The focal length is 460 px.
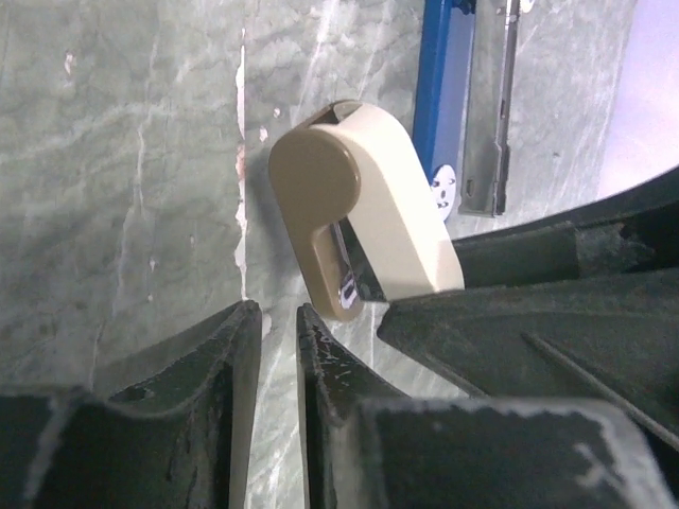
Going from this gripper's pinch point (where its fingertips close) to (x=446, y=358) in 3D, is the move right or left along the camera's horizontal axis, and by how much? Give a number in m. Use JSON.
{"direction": "right", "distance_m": 0.049}

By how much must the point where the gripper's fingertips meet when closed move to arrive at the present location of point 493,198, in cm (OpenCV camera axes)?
(8.8, -4.3, 6.2)

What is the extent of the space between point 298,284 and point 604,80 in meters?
0.489

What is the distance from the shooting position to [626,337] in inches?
4.33

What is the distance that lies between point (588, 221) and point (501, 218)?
201 mm

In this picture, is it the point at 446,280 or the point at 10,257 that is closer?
the point at 10,257

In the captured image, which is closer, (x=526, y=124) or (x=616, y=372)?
(x=616, y=372)

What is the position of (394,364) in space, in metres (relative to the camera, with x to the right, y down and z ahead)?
(0.028, 0.058, 0.244)

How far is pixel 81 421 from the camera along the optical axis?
0.037 m

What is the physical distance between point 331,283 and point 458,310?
3.6 centimetres

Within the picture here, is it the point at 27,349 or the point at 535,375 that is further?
the point at 535,375

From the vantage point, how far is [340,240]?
131mm

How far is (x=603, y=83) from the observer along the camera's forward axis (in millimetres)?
511

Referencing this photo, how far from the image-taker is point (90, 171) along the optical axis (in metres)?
0.100

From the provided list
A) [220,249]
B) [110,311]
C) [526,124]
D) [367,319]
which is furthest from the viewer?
[526,124]

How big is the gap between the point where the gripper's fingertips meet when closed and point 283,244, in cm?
2.4

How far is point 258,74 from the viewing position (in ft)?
0.438

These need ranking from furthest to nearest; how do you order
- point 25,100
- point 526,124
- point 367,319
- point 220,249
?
point 526,124
point 367,319
point 220,249
point 25,100

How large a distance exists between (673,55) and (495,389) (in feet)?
2.134

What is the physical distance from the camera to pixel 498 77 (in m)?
0.202

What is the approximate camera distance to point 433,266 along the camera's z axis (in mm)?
123

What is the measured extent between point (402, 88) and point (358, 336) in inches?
4.34

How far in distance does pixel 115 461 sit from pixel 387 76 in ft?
0.576

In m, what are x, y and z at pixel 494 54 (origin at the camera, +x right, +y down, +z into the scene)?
(0.065, -0.084, 0.200)

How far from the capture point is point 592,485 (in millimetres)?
32

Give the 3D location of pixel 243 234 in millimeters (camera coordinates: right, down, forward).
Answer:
(-30, -6, 141)

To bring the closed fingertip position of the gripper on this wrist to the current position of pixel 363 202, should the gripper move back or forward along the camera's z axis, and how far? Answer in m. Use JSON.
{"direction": "back", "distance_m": 0.033}
